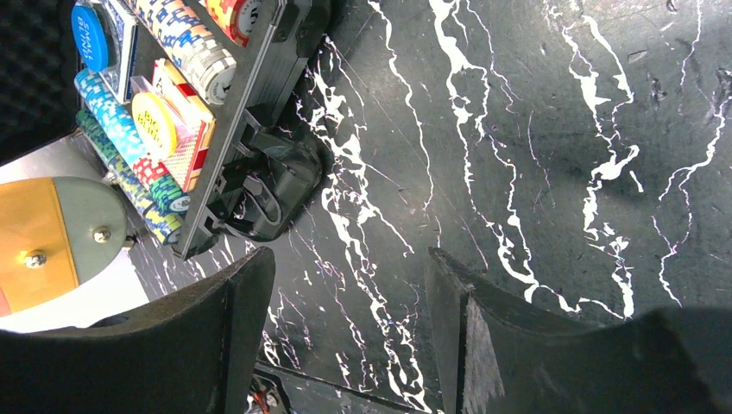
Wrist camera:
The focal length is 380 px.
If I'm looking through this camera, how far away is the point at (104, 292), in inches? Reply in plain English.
The distance between the lens and the point at (104, 292) is 27.4 in.
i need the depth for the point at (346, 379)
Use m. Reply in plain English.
The point at (346, 379) has a depth from the camera of 0.391 m.
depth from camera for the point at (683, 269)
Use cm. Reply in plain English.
From the viewpoint of this photo, the point at (683, 269) is 17.7 cm away.
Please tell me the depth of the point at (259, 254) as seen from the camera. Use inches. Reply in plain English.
In camera coordinates, the point at (259, 254) has a depth of 5.1 in.
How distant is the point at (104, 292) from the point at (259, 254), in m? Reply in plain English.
Measured point to point, the point at (259, 254) and the point at (104, 292) are 0.738 m apart.
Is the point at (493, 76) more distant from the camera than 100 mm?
Yes.
